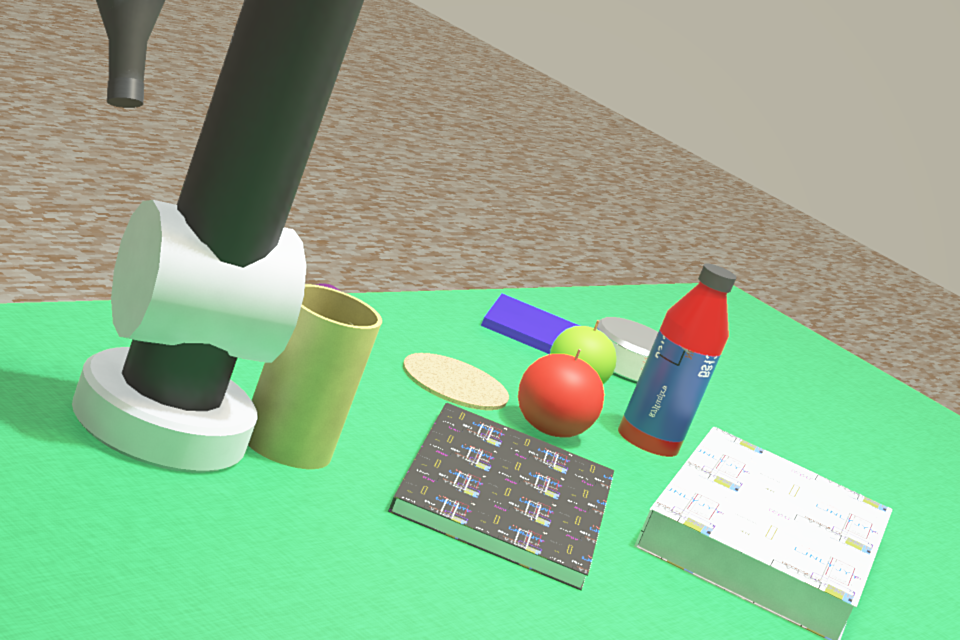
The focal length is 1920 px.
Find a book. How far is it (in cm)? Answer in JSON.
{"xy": [507, 495], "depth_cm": 142.1}
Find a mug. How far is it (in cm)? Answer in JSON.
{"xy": [313, 380], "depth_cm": 134.3}
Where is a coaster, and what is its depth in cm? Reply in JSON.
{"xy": [455, 381], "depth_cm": 163.2}
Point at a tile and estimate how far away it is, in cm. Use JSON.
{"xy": [525, 323], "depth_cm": 182.9}
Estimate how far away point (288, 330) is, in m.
1.293
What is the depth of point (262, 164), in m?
1.244
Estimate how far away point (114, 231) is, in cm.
387.9
